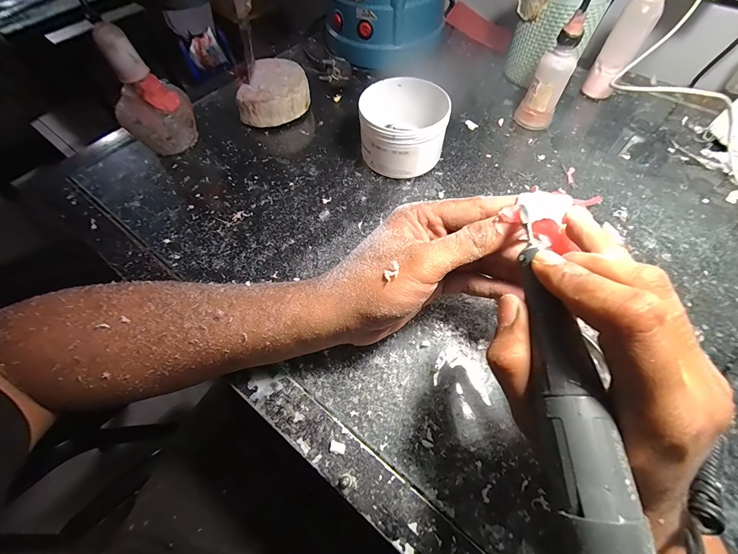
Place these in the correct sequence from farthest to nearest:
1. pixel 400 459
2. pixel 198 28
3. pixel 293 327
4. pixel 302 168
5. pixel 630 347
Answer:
pixel 198 28, pixel 302 168, pixel 400 459, pixel 293 327, pixel 630 347

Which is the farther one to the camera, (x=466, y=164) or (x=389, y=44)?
(x=389, y=44)

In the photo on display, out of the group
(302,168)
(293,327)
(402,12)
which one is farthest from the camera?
(402,12)

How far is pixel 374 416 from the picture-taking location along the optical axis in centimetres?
23.4

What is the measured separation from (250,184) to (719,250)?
47.0cm

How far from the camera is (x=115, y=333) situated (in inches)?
8.03

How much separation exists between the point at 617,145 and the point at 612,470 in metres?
0.402

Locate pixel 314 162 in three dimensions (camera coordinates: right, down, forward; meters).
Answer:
(-0.062, -0.131, 0.368)

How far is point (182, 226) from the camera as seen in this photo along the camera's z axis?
327mm

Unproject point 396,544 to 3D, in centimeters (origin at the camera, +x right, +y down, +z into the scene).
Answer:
(1.7, 16.6, 19.9)

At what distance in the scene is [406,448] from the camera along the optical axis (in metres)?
0.223

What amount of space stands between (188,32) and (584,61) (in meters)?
0.763

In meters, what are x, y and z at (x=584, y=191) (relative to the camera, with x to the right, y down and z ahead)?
(0.229, -0.090, 0.341)

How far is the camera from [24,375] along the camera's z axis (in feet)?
0.666

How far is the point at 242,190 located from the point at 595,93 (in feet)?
1.495

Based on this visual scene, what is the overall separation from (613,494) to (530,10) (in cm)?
47.2

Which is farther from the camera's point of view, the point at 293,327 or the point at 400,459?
the point at 400,459

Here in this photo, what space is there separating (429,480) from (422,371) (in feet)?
0.235

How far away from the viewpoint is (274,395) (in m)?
0.245

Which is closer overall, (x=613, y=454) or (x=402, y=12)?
(x=613, y=454)

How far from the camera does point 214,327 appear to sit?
201 millimetres

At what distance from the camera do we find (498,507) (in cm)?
20.6

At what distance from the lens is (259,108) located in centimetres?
37.7
